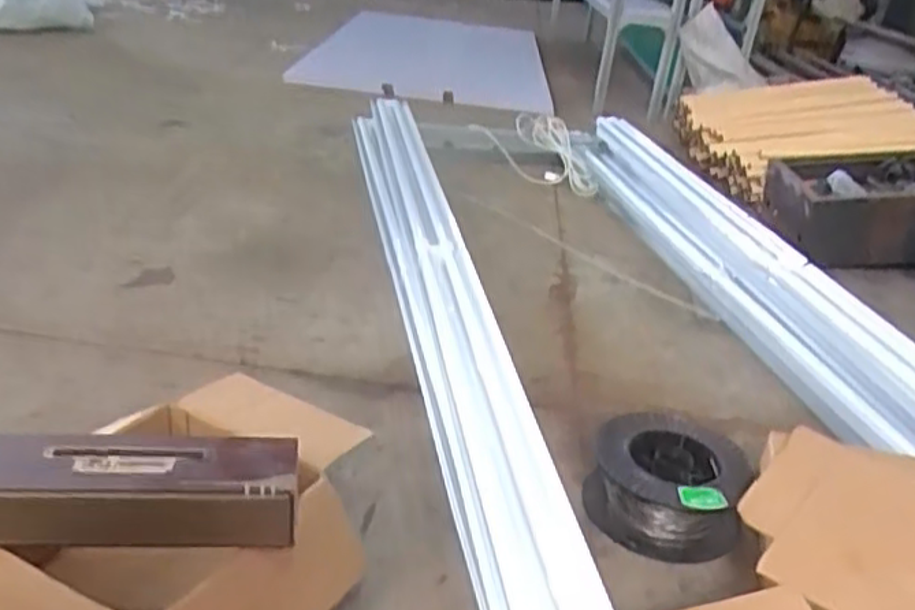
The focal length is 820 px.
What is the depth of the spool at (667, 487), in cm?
125.1
